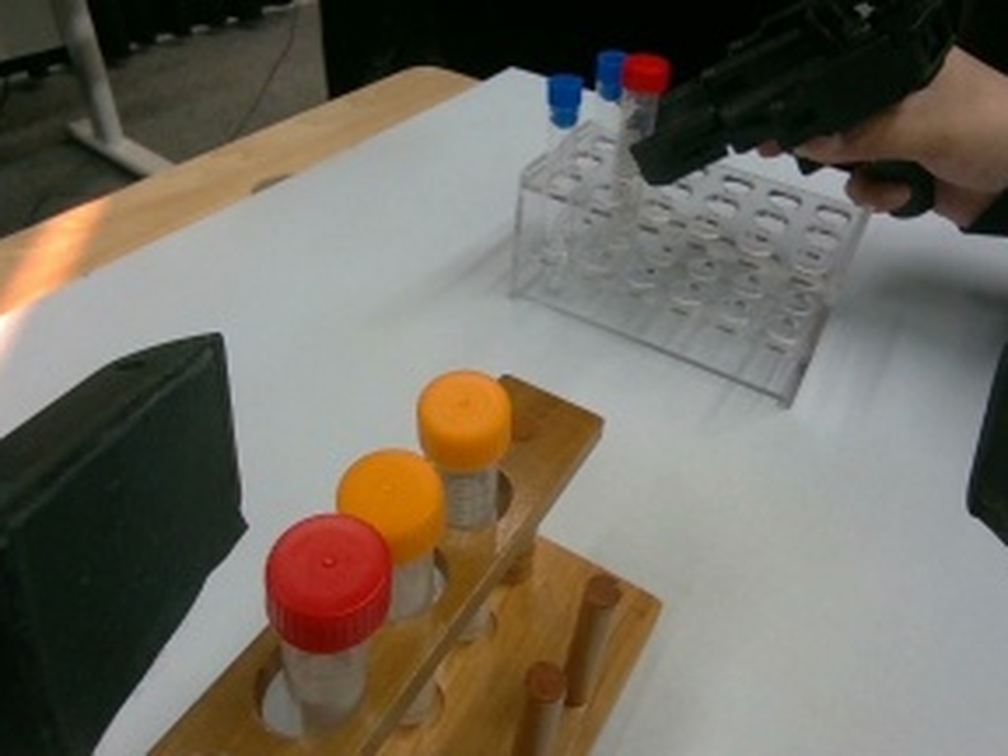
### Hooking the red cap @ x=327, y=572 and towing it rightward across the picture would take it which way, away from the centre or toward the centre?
toward the centre

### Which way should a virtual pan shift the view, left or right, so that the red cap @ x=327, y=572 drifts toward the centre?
left

